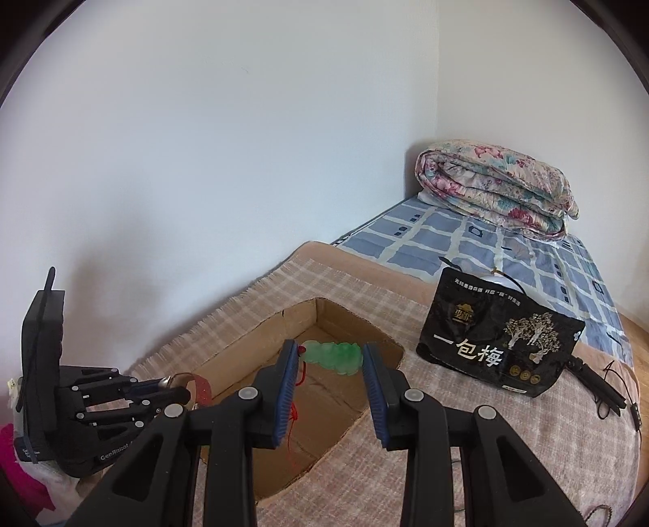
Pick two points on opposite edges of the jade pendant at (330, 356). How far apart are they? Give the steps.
Physical span ≈ 1.5 cm
Edge pixels: (330, 370), (332, 342)
Apparent span = sqrt((332 - 330)^2 + (370 - 342)^2) = 28 px
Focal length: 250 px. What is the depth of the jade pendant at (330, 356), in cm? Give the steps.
Distance from the camera = focal length * physical span / apparent span = 250 * 1.5 / 28 = 13.4 cm
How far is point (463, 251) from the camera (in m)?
0.647
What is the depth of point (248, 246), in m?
0.475
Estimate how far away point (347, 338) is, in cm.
36.5
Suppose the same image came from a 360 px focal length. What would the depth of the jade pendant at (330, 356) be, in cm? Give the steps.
Distance from the camera = focal length * physical span / apparent span = 360 * 1.5 / 28 = 19.3 cm
